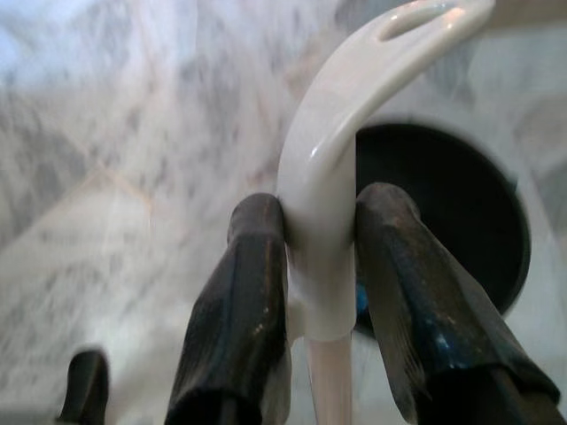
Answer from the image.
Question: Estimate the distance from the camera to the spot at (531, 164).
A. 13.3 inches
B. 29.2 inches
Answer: B. 29.2 inches

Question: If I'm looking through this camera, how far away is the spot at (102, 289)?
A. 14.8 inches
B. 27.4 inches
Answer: B. 27.4 inches

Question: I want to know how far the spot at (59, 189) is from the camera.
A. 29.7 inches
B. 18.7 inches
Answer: A. 29.7 inches

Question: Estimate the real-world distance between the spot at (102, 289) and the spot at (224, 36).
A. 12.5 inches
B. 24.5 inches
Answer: B. 24.5 inches

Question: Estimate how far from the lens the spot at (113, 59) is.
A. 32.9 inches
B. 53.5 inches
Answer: A. 32.9 inches

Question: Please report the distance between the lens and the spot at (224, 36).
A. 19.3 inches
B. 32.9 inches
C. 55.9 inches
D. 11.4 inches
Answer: B. 32.9 inches

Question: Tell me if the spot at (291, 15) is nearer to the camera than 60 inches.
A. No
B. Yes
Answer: B. Yes

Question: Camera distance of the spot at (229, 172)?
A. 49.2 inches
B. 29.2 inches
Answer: B. 29.2 inches

